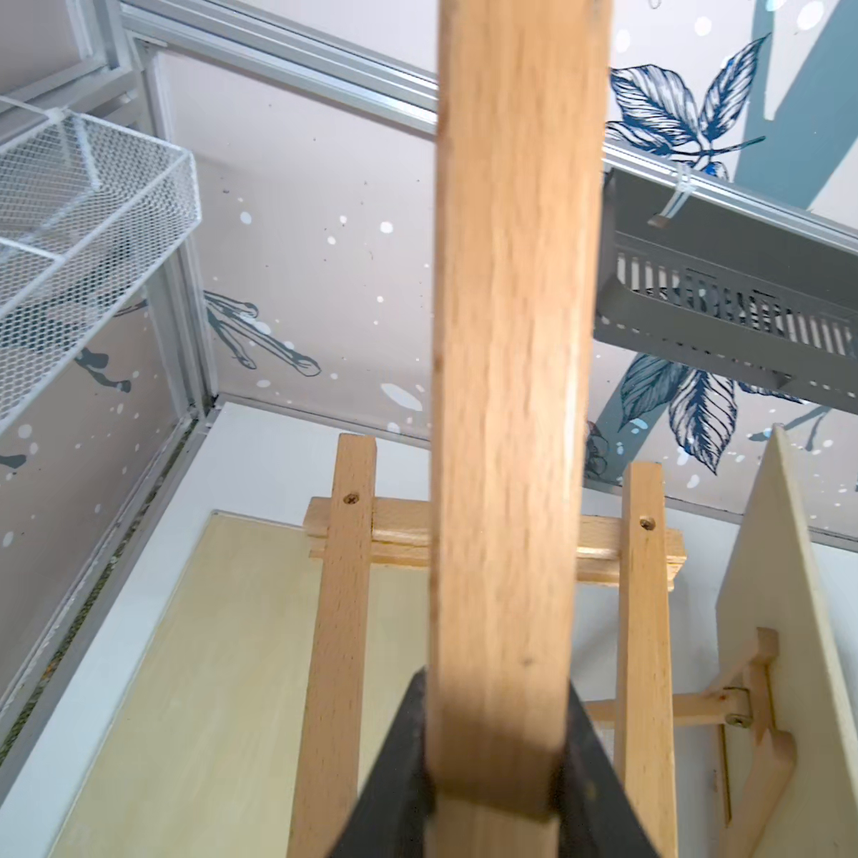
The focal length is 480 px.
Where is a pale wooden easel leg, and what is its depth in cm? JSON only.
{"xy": [330, 734], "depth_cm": 16.3}
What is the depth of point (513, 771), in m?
0.07
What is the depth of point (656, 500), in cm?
24.0
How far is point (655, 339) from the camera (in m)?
0.40
